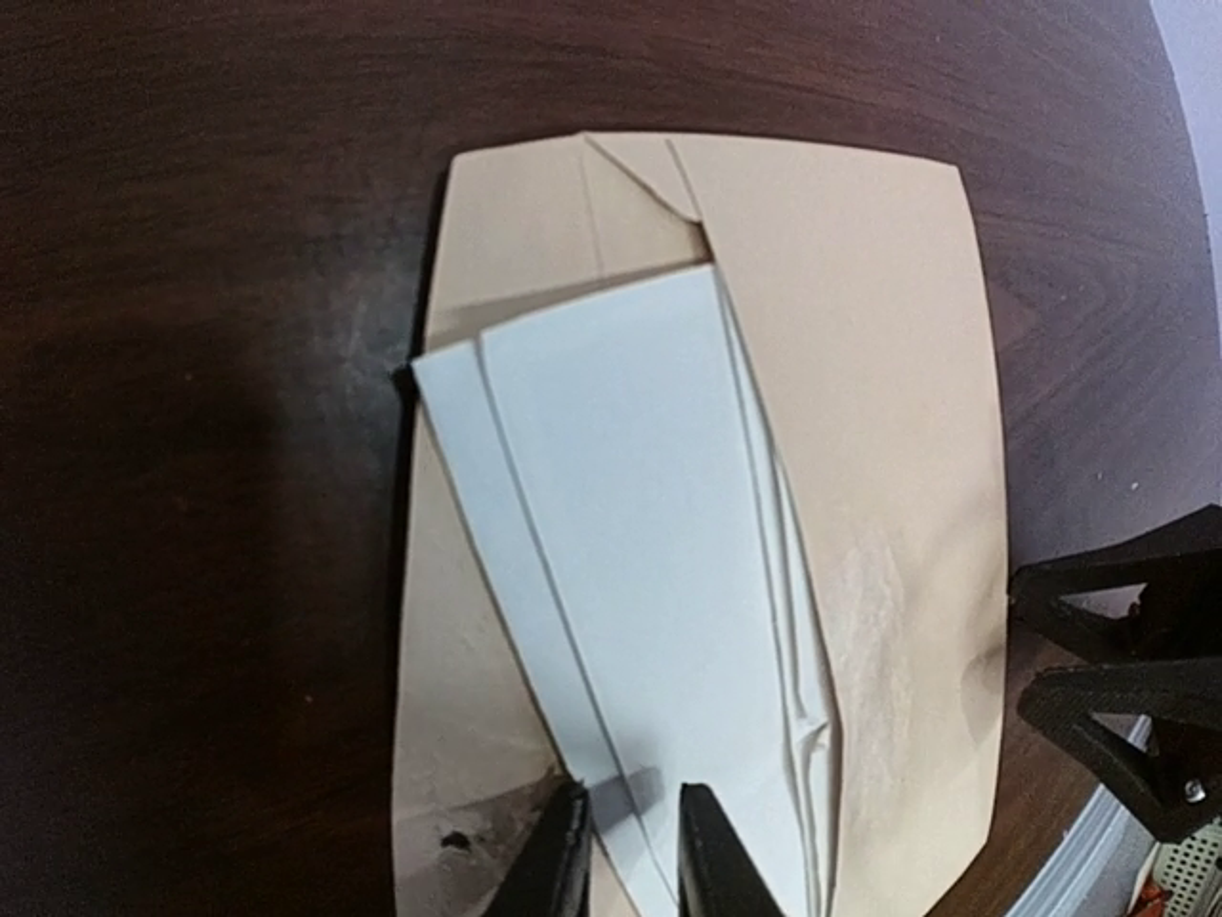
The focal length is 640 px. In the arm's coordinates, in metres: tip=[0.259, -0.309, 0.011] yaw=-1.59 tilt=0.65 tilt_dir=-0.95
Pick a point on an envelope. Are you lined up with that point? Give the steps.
Envelope: at (842, 249)
Spot straight below the gripper: (619, 799)
Gap right in the picture ≈ 0.049 m
Gap up in the picture ≈ 0.096 m
Picture right, in the arm's axes = (cos(yaw), sin(yaw)) = (cos(-1.59), sin(-1.59)) = (-0.019, -1.000)
Picture up, in the arm's axes = (-sin(yaw), cos(yaw)) = (1.000, -0.019)
Move = gap right · picture right + gap up · picture up = 0.049 · (-0.019, -1.000) + 0.096 · (1.000, -0.019) = (0.095, -0.051) m
Target = tip + move = (0.259, -0.309) + (0.095, -0.051) = (0.354, -0.360) m
Length of the move = √(0.095² + (-0.051)²) = 0.108 m
Lined up (within 0.02 m)? 0.108 ≥ 0.02, so no
